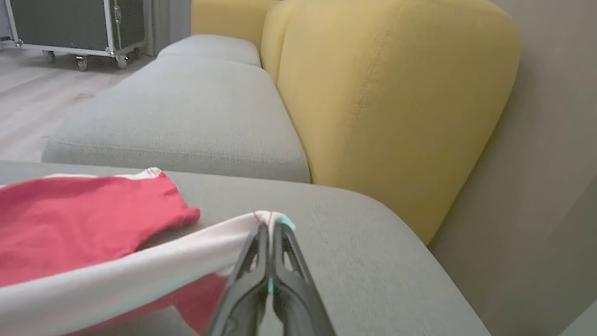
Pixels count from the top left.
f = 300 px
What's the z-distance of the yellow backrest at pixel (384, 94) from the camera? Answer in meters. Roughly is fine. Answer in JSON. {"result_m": 0.58}
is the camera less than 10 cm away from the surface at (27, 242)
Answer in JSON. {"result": false}
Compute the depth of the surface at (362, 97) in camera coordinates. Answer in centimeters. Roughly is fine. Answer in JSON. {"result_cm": 59}
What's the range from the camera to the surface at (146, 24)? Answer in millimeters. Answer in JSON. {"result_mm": 3163}
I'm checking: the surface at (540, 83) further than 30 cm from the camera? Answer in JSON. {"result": true}
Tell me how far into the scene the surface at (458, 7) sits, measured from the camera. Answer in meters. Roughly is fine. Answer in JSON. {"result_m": 0.56}
